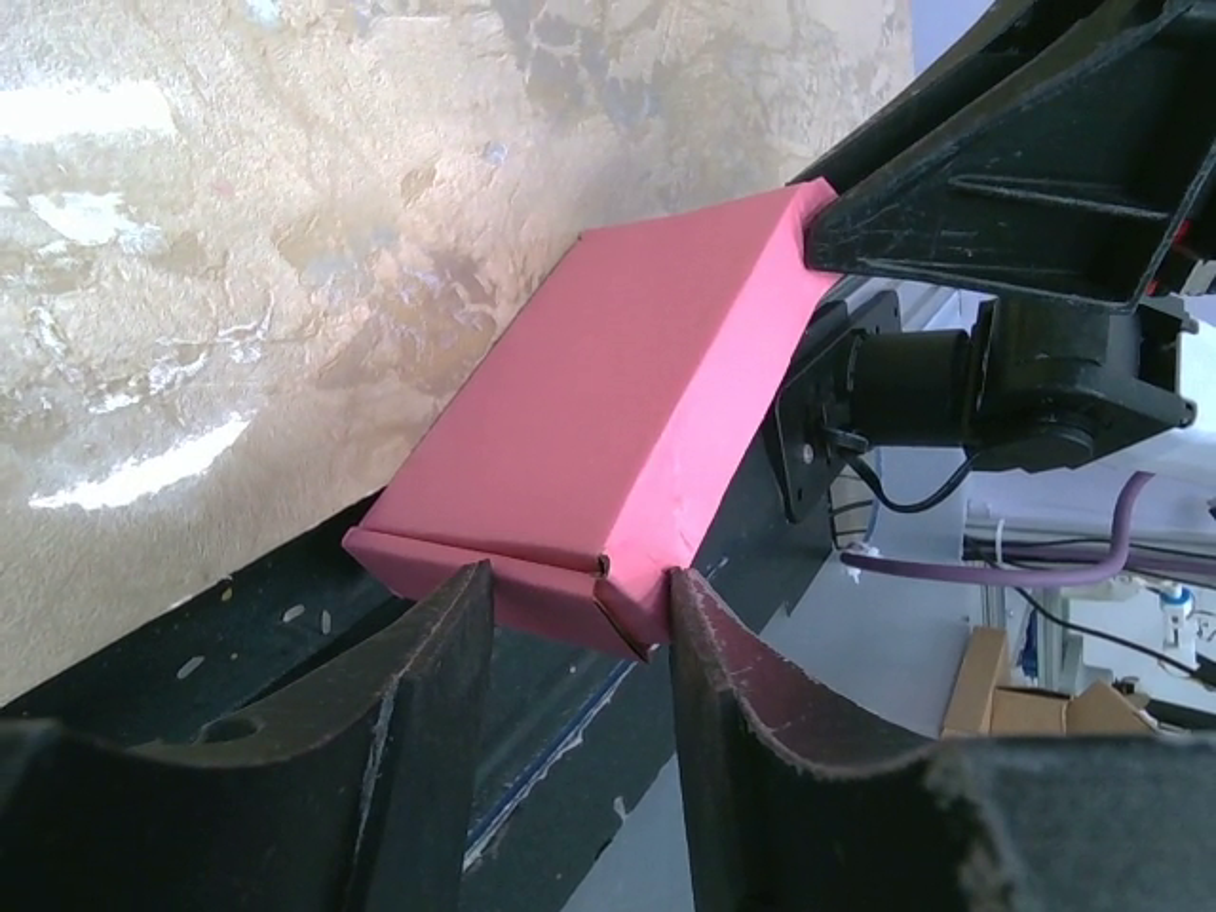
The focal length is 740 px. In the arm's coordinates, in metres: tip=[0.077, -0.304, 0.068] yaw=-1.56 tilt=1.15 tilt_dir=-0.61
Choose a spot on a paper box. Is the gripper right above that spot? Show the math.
Paper box: at (576, 466)
Going straight down, the gripper lands at: (361, 553)
Error right in the image ≈ 0.006 m
Error up in the image ≈ 0.024 m
Image right, in the arm's axes = (cos(yaw), sin(yaw)) = (cos(-1.56), sin(-1.56)) = (0.011, -1.000)
Image up, in the arm's axes = (-sin(yaw), cos(yaw)) = (1.000, 0.011)
Move = error right × image right + error up × image up = 0.006 × (0.011, -1.000) + 0.024 × (1.000, 0.011) = (0.024, -0.006) m
Target = tip + move = (0.077, -0.304) + (0.024, -0.006) = (0.101, -0.310) m
Length of the move = √(0.024² + (-0.006)²) = 0.025 m
Lined up (within 0.02 m)? 0.025 ≥ 0.02, so no
